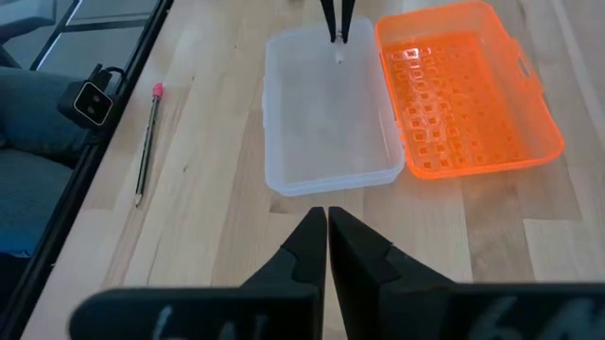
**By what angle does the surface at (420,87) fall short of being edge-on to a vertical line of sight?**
89 deg

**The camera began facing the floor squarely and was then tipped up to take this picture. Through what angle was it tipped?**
29 deg

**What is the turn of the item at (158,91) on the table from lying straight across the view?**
88 deg

